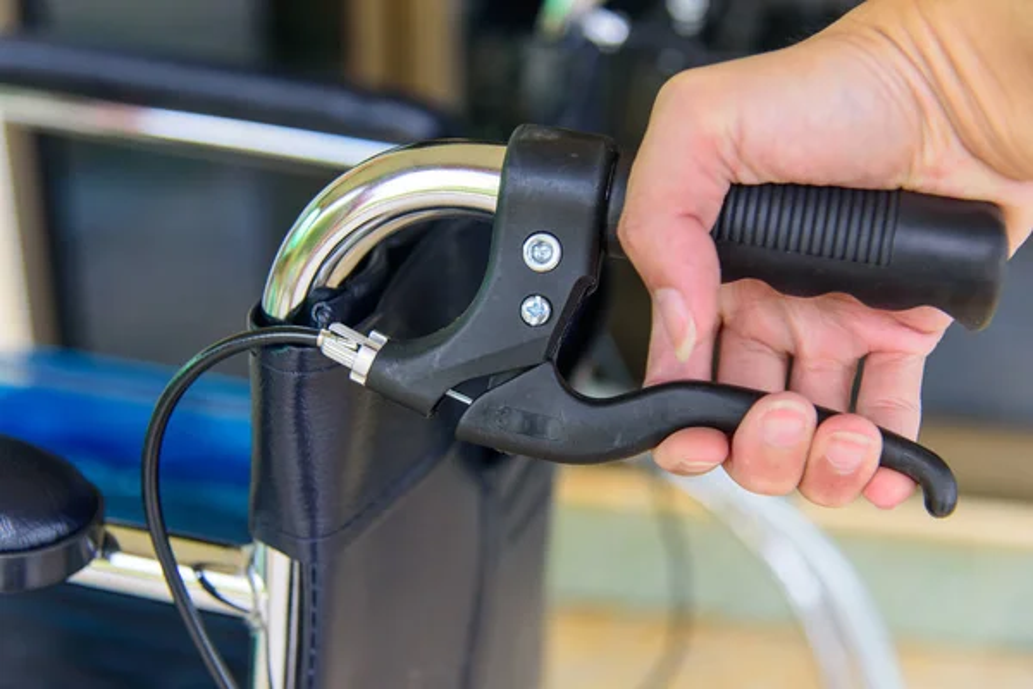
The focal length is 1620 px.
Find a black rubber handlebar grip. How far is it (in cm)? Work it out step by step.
Position in the image: (858, 247)
Edges: (610, 212), (1006, 264)
Span in pixels = √((1006 − 610)² + (264 − 212)²) = 399 px
Actual span ≈ 11.9 cm
Depth = focal length × actual span ÷ span in pixels = 1620 × 11.9 ÷ 399 = 48.3 cm
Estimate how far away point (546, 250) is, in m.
0.476
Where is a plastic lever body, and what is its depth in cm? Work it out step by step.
Position in the image: (646, 426)
Edges: (470, 405), (946, 464)
Span in pixels = √((946 − 470)² + (464 − 405)²) = 480 px
Actual span ≈ 14.4 cm
Depth = focal length × actual span ÷ span in pixels = 1620 × 14.4 ÷ 480 = 48.6 cm
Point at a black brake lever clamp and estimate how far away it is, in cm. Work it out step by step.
Position in the image: (517, 271)
Edges: (424, 412), (606, 140)
Span in pixels = √((606 − 424)² + (412 − 140)²) = 327 px
Actual span ≈ 9.7 cm
Depth = focal length × actual span ÷ span in pixels = 1620 × 9.7 ÷ 327 = 48.1 cm
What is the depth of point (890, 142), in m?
0.549
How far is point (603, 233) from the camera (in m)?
0.484
